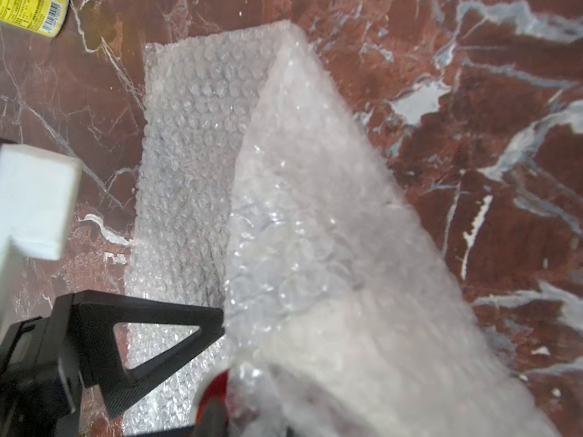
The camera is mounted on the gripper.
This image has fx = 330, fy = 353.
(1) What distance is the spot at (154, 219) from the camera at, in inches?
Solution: 9.5
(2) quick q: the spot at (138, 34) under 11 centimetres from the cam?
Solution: no
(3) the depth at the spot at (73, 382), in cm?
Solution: 12.1
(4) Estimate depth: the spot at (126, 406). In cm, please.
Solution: 17.2
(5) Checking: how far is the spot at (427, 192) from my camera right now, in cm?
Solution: 14.7
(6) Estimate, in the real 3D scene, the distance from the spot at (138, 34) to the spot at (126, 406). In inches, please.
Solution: 9.3
